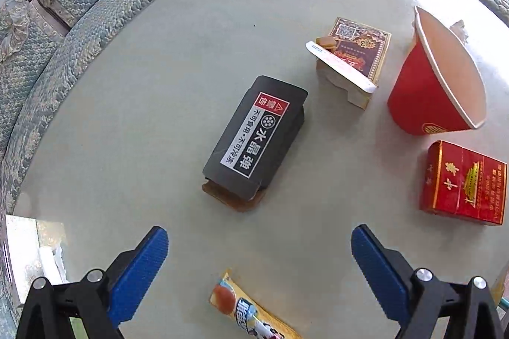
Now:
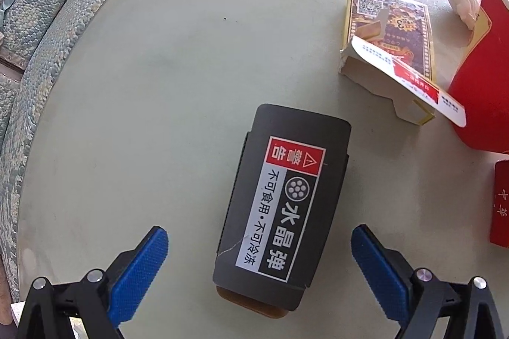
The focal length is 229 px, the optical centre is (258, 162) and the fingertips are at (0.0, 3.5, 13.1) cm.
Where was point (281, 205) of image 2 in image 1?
[257, 129]
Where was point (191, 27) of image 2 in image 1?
[229, 26]
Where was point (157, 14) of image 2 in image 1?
[205, 12]
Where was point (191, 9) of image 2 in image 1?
[232, 14]
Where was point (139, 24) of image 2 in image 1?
[189, 16]
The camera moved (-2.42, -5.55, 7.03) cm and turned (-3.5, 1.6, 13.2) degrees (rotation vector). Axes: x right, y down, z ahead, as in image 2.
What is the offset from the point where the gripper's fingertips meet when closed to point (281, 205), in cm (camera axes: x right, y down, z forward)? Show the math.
In image 1: (257, 129)
Lens distortion: small
Corrected for the turn = (257, 129) rotated by (3.5, -1.6, -13.2) degrees = (241, 117)
Shift in y = 117 - 205 = -88 px
Pixels from centre = 117 - 162 = -45 px
Depth = (focal length * move down - pixels from centre * move ahead) / shift = (229 * (-5.55) - (-45) * 7.03) / (-88) = (-1270.95 - (-316.35)) / (-88) = -954.6 / (-88) = 10.8 cm
Right of the camera = (x - centre x) * depth / focal length = (281 - 258) * 10.8 / 229 = 1.1 cm
Down from the camera = (y - centre y) * depth / focal length = (205 - 162) * 10.8 / 229 = 2.0 cm
Offset = (right, down, depth) - fingertips = (1.1, 2.0, 10.8) - (0.0, 3.5, 13.1) = (1.1, -1.5, -2.3) cm
Would closing now pinch that exact spot? no
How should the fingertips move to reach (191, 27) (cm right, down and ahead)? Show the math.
In image 1: (229, 26)
Lens distortion: too large to triangulate
Estimated depth ≈ 16.8 cm
Right of the camera ≈ -5.9 cm
Down from the camera ≈ -11.8 cm
Offset = (right, down, depth) - fingertips = (-5.9, -11.8, 16.8) - (0.0, 3.5, 13.1) = (-5.9, -15.3, 3.7) cm
Would closing now pinch that exact spot? no
